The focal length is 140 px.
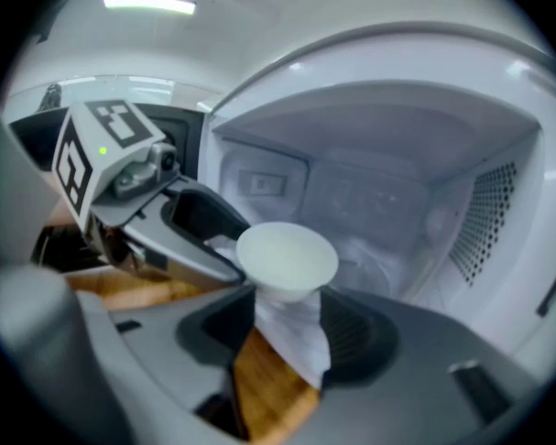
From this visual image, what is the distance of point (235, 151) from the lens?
216mm

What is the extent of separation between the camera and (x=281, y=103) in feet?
0.24

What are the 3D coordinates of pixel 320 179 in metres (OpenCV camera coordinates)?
(0.109, -0.111, 0.339)

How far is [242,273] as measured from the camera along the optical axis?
105mm

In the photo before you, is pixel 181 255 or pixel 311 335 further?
pixel 311 335

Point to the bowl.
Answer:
[288,255]

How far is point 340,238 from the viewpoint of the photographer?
0.997ft

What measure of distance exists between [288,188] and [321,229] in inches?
5.46

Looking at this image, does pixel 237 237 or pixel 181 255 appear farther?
pixel 237 237

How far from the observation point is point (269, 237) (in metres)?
0.14

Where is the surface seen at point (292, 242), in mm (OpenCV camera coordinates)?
(15, 20, 136)

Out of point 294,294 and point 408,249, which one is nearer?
point 294,294

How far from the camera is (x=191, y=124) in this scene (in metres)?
0.16

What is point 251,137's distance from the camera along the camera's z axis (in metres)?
0.20

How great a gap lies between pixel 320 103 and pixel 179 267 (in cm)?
13.6

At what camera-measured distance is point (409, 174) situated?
0.17 meters

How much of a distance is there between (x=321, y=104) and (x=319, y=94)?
1.1 cm

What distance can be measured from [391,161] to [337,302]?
25.5 centimetres
